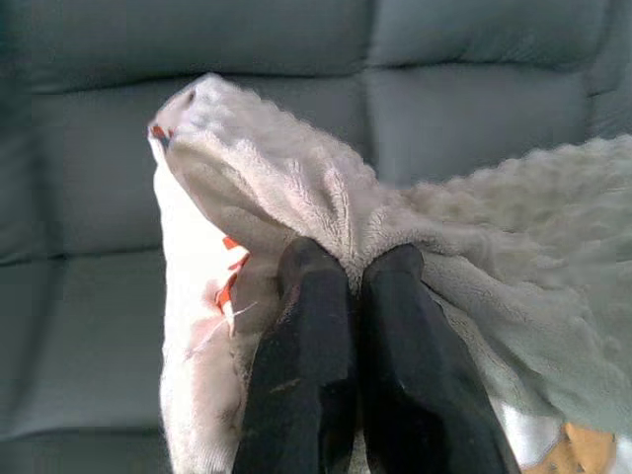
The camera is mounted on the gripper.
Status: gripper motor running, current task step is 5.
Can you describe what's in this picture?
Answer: Two dark gripper fingers pinch a soft, pale, fuzzy cloth with some orange-red markings, in front of a dark grey padded surface that looks like a sofa.
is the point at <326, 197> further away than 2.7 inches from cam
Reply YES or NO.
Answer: YES.
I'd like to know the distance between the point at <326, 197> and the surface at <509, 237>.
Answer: 2.5 inches.
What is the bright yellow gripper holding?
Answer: The gripper is black, not yellow; it's holding soft, pale fabric.
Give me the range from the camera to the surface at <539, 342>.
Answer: 3.6 inches.
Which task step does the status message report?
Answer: The status message reports step 5.
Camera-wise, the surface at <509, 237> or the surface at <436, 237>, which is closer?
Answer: The surface at <436, 237>.
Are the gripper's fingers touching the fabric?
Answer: Yes, they are.
